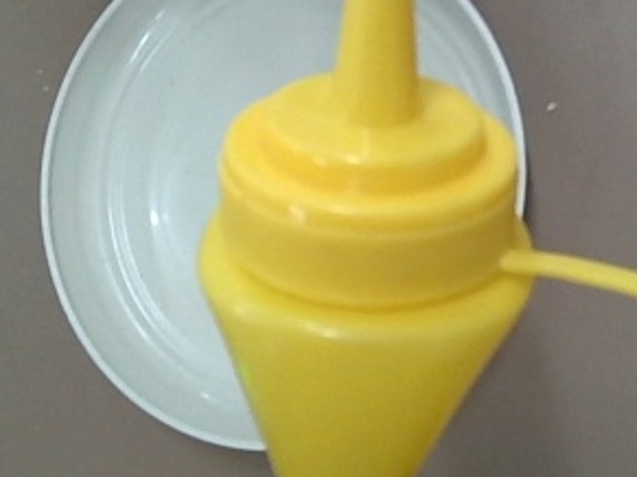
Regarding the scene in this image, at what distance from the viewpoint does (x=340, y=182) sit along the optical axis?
0.313 ft

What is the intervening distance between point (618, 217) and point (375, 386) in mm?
217

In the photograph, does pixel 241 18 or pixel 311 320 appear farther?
pixel 241 18

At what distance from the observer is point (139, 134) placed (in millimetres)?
364

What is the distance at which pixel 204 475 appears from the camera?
1.166 feet

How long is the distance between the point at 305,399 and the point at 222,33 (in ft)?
0.89

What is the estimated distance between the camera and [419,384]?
3.95 inches

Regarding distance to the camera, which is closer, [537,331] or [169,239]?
[537,331]

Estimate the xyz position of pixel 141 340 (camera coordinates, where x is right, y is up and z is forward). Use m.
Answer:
(-0.069, -0.039, 0.351)

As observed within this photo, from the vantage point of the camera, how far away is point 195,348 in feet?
1.13

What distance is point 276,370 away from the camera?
0.334 feet

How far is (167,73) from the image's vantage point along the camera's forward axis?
1.178 feet

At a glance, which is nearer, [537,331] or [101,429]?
[537,331]

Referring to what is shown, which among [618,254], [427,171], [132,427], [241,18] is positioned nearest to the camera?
[427,171]

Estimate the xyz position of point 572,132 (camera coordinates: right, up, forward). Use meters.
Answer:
(0.092, 0.038, 0.298)

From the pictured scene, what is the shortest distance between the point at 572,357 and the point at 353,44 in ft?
0.73

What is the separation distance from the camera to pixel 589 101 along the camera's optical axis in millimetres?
295

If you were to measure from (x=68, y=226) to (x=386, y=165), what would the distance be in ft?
0.95

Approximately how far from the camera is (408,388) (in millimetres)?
100

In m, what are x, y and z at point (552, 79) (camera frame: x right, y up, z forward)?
(0.086, 0.058, 0.301)

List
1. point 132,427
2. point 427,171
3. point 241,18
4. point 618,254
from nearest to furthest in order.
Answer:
1. point 427,171
2. point 618,254
3. point 241,18
4. point 132,427

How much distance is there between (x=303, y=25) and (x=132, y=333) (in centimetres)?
14.0

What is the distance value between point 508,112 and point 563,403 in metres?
0.10
